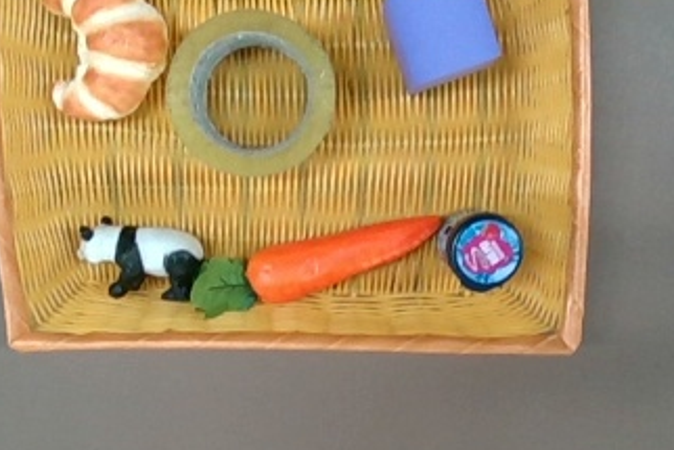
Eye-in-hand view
(1) If the gripper were directly over the tape but should be over the croissant, which way should it shift to correct the error, left or right?
Solution: left
(2) In a horizontally flipped copy of this photo, is the croissant to the left or right of the tape?
Solution: right
(3) If the image is split into two equal columns numbered 0 and 1 from the left, which holds the yellow basket seen at <495, 139>, column 1 or column 0?
Solution: column 1
(4) If the tape were laid flat and centered on top of the yellow basket seen at <495, 139>, would it overhang the edges?
Solution: no
